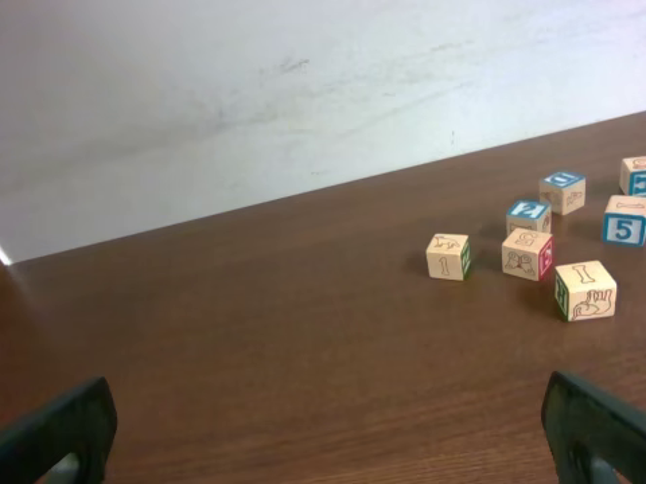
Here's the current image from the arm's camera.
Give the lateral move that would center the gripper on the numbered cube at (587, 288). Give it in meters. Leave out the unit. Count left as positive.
-0.176
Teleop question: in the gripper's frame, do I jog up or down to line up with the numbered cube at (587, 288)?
down
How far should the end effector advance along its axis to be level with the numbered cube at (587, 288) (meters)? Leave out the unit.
0.184
